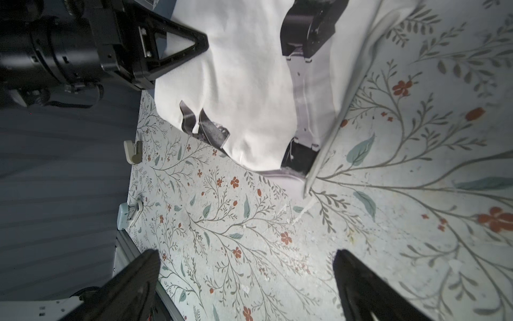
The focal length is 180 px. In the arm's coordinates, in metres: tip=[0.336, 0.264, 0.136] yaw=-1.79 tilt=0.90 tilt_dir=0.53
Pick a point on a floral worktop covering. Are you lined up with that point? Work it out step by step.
Floral worktop covering: at (408, 201)
Going straight down, the gripper lands at: (323, 221)
Offset right in the picture ≈ 0.070 m
Offset up in the picture ≈ 0.024 m
Picture right, in the arm's axes = (cos(yaw), sin(yaw)) = (cos(-1.79), sin(-1.79)) = (-0.217, -0.976)
Picture up, in the arm's axes = (-sin(yaw), cos(yaw)) = (0.976, -0.217)
Move = offset right · picture right + offset up · picture up = 0.070 · (-0.217, -0.976) + 0.024 · (0.976, -0.217) = (0.008, -0.074) m
Goal = tip + move = (0.336, 0.264) + (0.008, -0.074) = (0.344, 0.190) m
Distance to move = √(0.008² + (-0.074)²) = 0.074 m
Lined up (within 0.02 m)? 0.074 ≥ 0.02, so no
